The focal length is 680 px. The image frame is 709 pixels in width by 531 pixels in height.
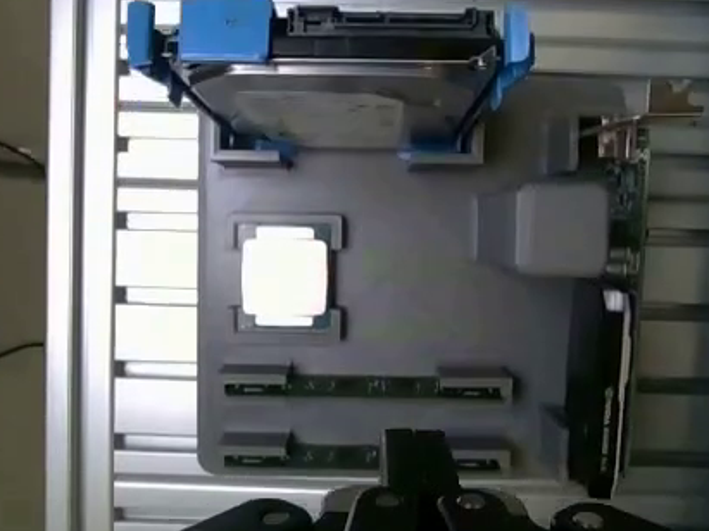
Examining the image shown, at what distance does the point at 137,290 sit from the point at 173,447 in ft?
0.285

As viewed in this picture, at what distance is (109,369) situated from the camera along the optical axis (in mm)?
363

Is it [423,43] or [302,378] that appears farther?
[302,378]

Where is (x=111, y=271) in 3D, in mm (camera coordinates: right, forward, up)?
(-129, 361, -3)

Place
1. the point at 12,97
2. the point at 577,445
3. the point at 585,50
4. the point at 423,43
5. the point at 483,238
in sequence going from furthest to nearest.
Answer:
the point at 12,97
the point at 585,50
the point at 483,238
the point at 577,445
the point at 423,43

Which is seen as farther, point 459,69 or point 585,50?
point 585,50

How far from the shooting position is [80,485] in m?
0.370

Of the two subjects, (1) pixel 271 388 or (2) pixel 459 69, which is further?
(1) pixel 271 388

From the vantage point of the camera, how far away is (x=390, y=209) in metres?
0.347

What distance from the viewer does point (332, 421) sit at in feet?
1.162

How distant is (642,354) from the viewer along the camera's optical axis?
0.356 meters

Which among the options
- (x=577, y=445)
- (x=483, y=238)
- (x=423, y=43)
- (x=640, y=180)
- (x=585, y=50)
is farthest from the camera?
(x=585, y=50)

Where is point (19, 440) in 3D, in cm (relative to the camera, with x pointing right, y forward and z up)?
(-61.2, 124.2, -32.0)

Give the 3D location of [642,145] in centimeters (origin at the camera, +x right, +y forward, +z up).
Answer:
(11.4, 26.6, 4.8)

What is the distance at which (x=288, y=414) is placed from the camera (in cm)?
35.5

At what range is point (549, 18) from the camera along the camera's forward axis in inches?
13.71

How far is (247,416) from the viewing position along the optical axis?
0.355 meters

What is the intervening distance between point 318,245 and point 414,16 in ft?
0.513

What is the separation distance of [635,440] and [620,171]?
0.517ft

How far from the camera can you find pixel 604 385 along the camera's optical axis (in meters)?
0.278

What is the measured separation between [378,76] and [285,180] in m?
0.150

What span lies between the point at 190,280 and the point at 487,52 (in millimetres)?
217

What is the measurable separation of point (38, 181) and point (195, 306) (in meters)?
0.989
